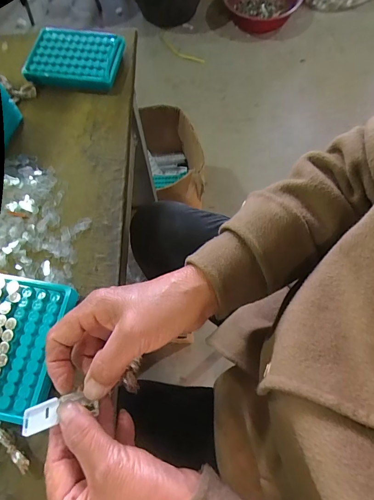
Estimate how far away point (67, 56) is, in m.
0.478
